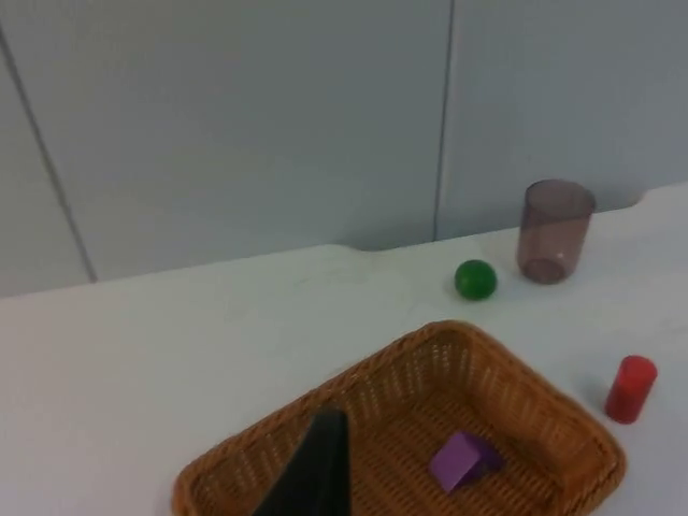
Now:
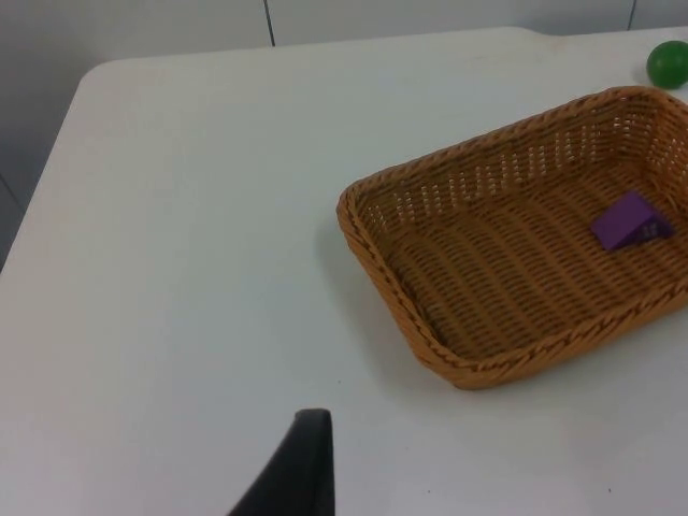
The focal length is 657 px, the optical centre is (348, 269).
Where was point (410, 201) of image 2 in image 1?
[250, 469]
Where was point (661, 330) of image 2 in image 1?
out of view
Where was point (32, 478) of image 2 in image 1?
out of view
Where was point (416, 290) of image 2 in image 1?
out of view
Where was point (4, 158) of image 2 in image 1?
out of view
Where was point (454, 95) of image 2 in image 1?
[285, 323]
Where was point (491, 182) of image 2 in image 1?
hidden
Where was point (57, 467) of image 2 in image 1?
out of view
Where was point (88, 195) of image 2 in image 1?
out of view
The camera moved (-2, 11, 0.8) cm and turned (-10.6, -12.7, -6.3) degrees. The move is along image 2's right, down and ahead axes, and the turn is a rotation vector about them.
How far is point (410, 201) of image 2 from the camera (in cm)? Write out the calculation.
Match in image 1: (250, 469)
Lens distortion: small
Corrected for the turn = (250, 469) rotated by (10.6, 12.7, 6.3) degrees = (384, 337)
Shift in y = 337 − 201 = 136 px
Pixels from centre = 337 − 269 = 68 px
Depth = (focal length × move down − pixels from centre × move ahead) ÷ shift = (657 × 11 − 68 × 0.8) ÷ 136 = (7227 − 54.4) ÷ 136 = 7172.6 ÷ 136 = 52.7 cm
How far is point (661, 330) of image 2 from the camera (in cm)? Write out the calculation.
Match in image 1: out of view, so can't triangulate
Depth ≈ 47.7 cm
